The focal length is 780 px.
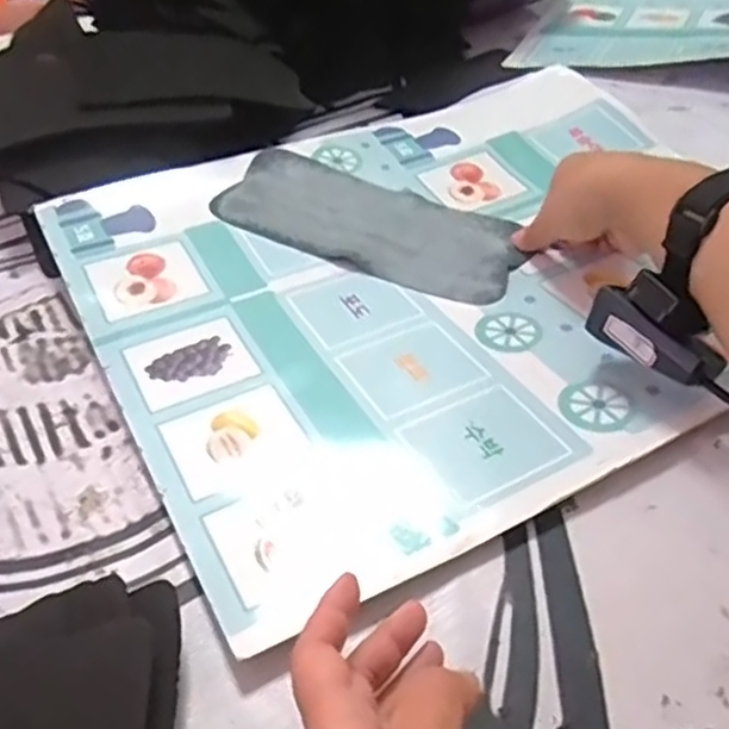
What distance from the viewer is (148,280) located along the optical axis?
522 mm

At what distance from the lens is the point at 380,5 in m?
0.803

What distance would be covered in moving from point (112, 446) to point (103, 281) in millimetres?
136

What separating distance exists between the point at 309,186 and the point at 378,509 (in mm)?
315

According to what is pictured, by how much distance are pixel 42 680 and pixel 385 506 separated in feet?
0.543

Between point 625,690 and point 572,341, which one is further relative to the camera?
point 572,341

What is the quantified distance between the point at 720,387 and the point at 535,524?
4.73 inches

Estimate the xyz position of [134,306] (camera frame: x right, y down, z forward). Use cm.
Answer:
(-14.9, -3.7, 50.6)

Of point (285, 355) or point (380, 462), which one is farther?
point (285, 355)

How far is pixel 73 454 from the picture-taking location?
1.415 ft

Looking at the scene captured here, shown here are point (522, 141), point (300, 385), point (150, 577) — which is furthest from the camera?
point (522, 141)

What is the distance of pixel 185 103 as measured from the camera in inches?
24.24

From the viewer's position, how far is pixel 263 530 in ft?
1.241

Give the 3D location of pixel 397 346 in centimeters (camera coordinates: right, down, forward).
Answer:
(2.0, -1.1, 48.0)

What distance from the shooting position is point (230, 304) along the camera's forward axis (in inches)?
20.15

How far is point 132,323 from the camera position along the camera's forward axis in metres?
0.497

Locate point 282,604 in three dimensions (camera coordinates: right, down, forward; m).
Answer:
(-0.036, 0.106, 0.345)

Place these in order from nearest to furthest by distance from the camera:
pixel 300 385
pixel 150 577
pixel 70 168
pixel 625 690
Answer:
pixel 625 690
pixel 150 577
pixel 300 385
pixel 70 168

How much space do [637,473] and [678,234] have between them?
0.407 ft

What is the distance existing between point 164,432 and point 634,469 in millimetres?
249

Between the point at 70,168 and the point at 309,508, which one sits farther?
the point at 70,168

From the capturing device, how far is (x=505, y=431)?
417mm

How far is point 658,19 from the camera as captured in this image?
88.2cm
